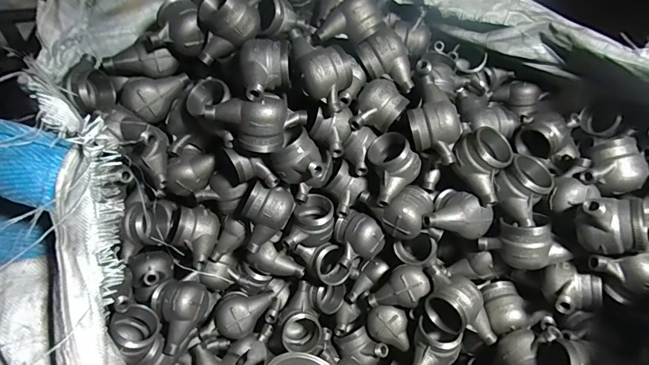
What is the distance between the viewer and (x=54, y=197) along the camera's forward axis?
400 millimetres

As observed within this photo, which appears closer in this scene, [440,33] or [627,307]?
[627,307]

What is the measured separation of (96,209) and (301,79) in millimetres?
364

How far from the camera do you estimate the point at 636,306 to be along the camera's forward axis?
0.568 metres

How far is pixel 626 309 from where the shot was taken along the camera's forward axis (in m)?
0.577

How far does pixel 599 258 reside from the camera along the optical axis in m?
0.571

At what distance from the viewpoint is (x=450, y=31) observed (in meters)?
0.876

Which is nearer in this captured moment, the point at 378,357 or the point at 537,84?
the point at 378,357

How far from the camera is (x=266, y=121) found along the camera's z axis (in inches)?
23.30

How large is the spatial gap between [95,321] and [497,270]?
2.084ft

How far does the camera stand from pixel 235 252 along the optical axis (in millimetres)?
780

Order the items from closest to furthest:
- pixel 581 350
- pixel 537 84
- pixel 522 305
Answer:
pixel 581 350 < pixel 522 305 < pixel 537 84

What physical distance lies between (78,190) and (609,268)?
0.719 metres

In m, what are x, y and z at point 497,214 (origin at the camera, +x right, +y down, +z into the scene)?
(0.307, 0.057, 0.676)

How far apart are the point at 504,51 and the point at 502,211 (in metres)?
0.405

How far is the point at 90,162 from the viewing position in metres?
0.412

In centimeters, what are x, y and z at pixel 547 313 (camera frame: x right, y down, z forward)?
(40.1, 23.7, 68.3)

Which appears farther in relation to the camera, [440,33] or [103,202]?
[440,33]

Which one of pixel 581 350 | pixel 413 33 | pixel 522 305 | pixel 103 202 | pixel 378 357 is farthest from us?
pixel 413 33

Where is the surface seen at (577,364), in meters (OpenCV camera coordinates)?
(0.353, 0.254, 0.529)

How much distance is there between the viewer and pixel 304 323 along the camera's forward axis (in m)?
0.812

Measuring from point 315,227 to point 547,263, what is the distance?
39.6cm

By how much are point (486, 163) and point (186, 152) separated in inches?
21.71
